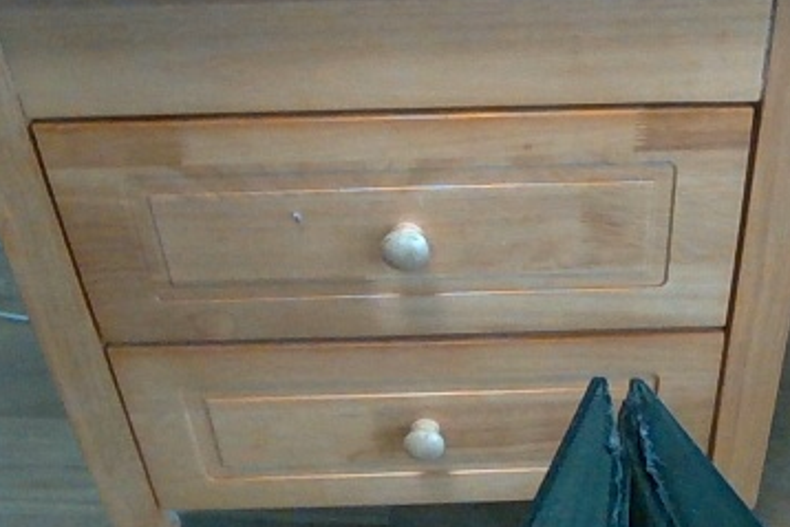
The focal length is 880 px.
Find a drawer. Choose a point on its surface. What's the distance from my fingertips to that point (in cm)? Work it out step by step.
Where the fingertips would meet: at (593, 399), depth ≈ 10.0 cm
Drawer: at (217, 230), depth ≈ 47.3 cm
Ahead = object depth − fingertip depth = 47.3 − 10.0 = 37.3 cm
Right of the fingertips ≈ -17.3 cm
Down from the fingertips ≈ -0.7 cm
Total distance = √(ahead² + right² + down²) = √(37.3² + (-17.3)² + (-0.7)²) = 41.1 cm
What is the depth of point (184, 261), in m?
0.482
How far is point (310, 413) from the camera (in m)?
0.550
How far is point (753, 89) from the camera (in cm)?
44.4
